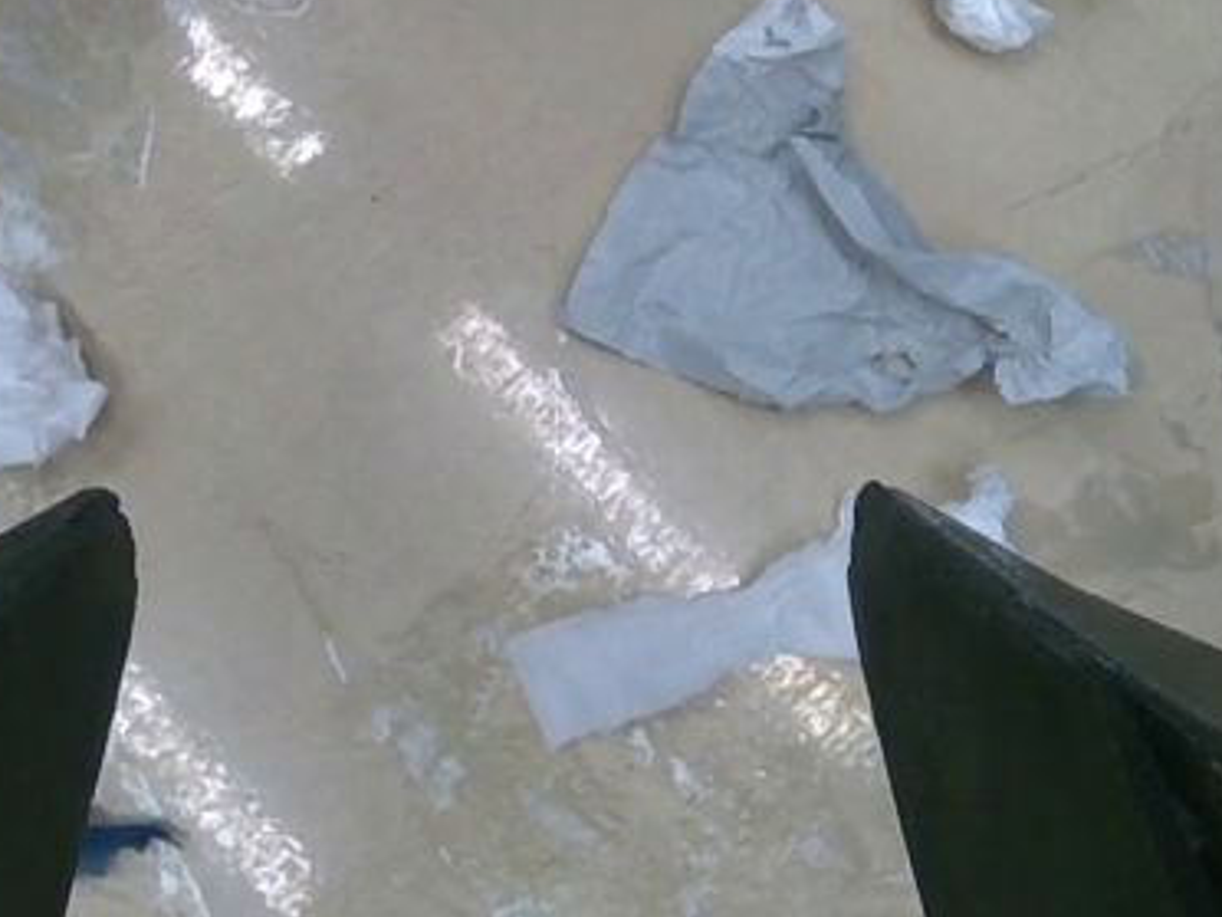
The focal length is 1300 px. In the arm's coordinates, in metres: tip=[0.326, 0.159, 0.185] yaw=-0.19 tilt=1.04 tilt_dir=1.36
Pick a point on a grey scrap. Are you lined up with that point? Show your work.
Grey scrap: at (757, 267)
Where the gripper would land if lowered straight down: (466, 547)
Offset right in the image ~ 0.071 m
Offset up in the image ~ 0.069 m
Image right, in the arm's axes = (cos(yaw), sin(yaw)) = (cos(-0.19), sin(-0.19)) = (0.982, -0.189)
Image up, in the arm's axes = (-sin(yaw), cos(yaw)) = (0.189, 0.982)
Move = offset right * image right + offset up * image up = 0.071 * (0.982, -0.189) + 0.069 * (0.189, 0.982) = (0.083, 0.054) m
Target = tip + move = (0.326, 0.159) + (0.083, 0.054) = (0.409, 0.213) m
Distance to move = sqrt(0.083**2 + 0.054**2) = 0.099 m
Lined up (within 0.02 m)? 0.099 >= 0.02, so no
